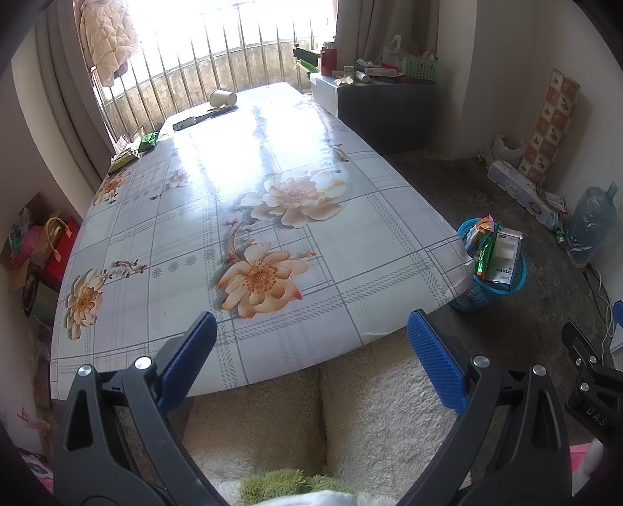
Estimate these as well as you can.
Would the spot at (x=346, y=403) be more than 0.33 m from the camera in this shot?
nope
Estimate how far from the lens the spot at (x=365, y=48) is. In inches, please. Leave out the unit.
36.9
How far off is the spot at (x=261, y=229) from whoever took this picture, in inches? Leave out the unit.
10.5
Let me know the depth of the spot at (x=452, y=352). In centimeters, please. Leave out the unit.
7.1
